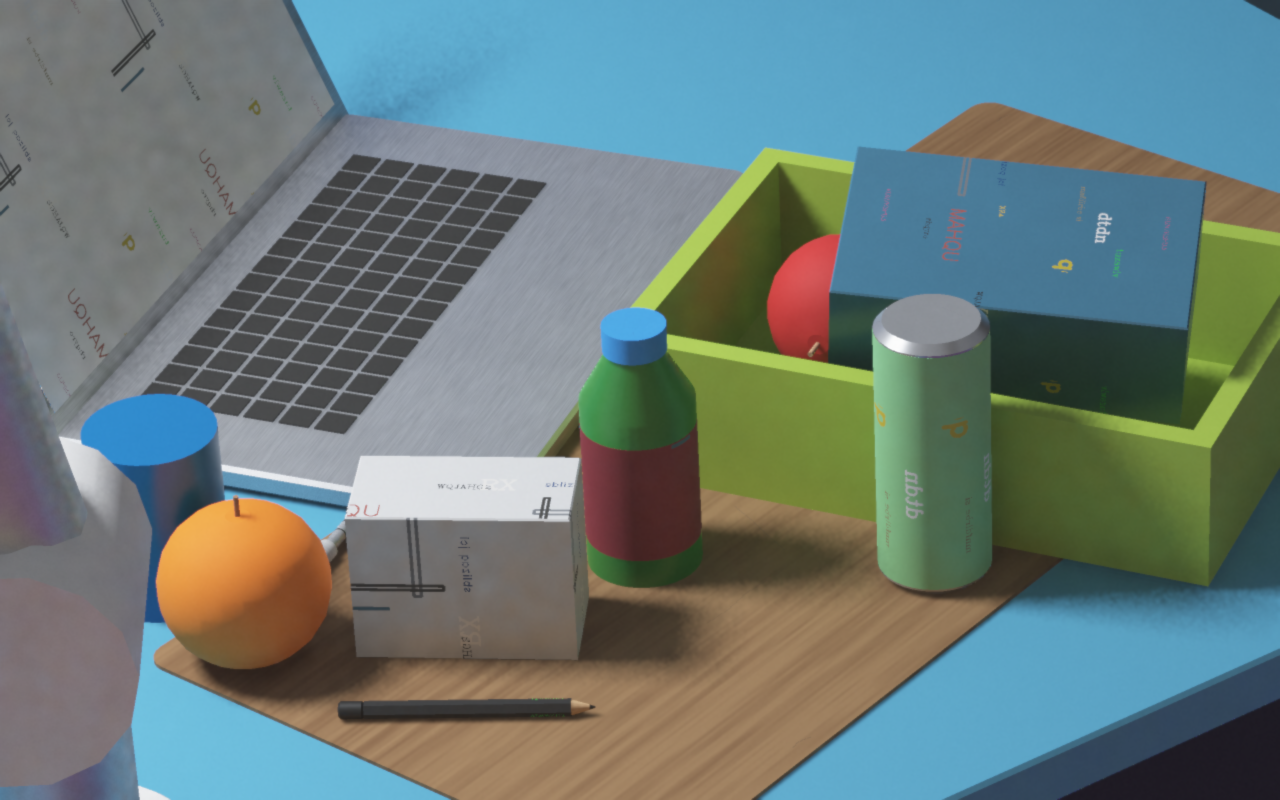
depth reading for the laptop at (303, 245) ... 2.61 m
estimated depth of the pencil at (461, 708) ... 2.25 m
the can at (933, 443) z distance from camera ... 2.28 m
